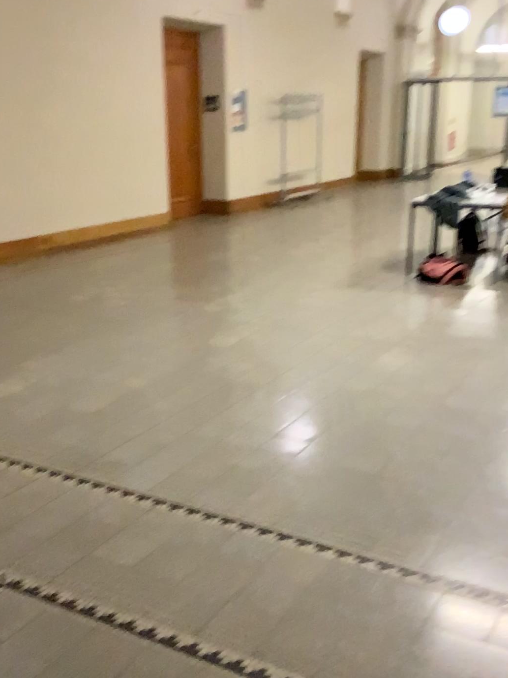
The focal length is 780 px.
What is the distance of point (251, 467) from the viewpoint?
142 inches

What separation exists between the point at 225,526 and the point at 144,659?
827 mm

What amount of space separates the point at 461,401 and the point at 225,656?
8.37 feet

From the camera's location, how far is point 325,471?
3579 millimetres

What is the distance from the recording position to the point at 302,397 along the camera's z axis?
450 centimetres

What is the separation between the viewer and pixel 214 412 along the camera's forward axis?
4.27m

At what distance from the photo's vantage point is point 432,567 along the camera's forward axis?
281cm

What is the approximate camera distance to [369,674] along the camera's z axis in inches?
88.5

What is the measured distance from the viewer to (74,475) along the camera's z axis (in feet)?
11.6

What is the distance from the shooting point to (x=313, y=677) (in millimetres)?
2237

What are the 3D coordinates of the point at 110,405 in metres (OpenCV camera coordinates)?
(-0.80, 0.37, 4.38)

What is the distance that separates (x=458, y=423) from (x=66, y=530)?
214cm

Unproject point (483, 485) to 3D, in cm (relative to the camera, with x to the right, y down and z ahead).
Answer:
(102, 65, 344)

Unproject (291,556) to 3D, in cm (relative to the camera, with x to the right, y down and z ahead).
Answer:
(14, 81, 288)

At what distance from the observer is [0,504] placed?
129 inches
